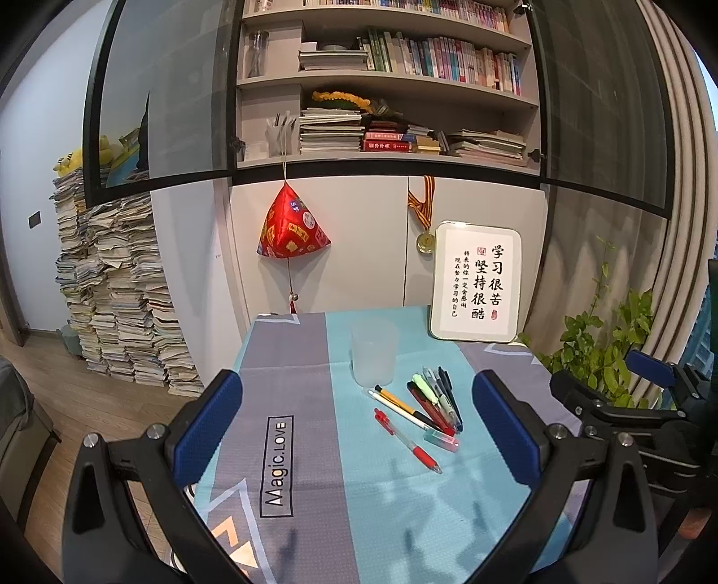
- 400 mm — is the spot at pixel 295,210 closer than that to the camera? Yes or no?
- no
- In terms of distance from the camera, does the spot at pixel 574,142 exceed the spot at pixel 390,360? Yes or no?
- yes
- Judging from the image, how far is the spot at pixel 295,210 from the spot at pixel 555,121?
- Just about 948 mm.
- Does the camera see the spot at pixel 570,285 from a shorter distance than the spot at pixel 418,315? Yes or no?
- no
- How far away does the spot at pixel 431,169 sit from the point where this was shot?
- Roughly 745 mm from the viewpoint.
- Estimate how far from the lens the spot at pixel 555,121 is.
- 650 mm, roughly.
